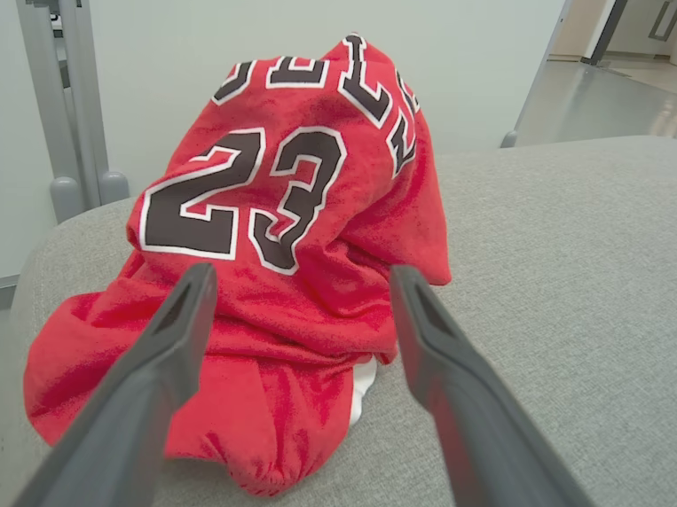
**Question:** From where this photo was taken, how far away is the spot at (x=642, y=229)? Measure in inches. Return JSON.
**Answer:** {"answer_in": 16.2}

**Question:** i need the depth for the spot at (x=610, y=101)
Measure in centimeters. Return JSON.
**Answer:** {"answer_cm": 244.2}

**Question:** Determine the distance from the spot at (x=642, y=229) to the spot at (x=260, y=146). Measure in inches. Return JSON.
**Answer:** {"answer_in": 15.0}

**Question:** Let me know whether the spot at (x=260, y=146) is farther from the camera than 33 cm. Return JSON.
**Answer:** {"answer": false}

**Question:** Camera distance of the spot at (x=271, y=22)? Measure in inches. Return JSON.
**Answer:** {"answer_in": 23.6}

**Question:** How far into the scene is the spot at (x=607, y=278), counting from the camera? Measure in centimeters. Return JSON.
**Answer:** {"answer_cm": 34.0}

